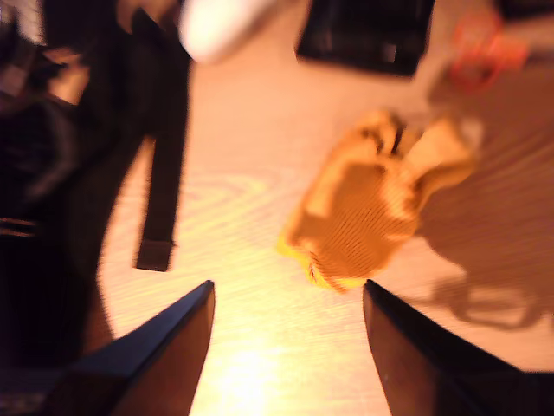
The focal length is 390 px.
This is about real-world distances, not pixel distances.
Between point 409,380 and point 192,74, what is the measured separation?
27.8 cm

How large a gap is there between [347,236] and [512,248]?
0.109 metres

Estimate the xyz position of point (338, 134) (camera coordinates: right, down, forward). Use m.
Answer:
(0.040, -0.054, 0.282)

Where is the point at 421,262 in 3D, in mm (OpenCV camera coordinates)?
(92, 34, 259)

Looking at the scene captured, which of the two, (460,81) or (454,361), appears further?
(460,81)

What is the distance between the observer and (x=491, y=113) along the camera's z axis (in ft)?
0.869

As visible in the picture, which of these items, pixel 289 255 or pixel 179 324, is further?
pixel 289 255

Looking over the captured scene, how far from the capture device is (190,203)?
0.294 meters

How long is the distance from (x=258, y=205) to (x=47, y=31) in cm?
23.5

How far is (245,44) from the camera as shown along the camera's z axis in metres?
0.305

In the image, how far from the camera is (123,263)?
296 mm

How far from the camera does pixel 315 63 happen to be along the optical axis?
0.956 ft

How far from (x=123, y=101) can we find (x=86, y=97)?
30 mm

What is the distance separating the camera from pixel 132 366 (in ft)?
0.258

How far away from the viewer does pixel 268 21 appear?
0.304 meters

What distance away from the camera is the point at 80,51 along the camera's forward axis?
318 mm

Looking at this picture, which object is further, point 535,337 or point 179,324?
point 535,337

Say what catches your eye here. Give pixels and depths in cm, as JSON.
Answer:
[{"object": "socks", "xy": [372, 208], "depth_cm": 23.2}]
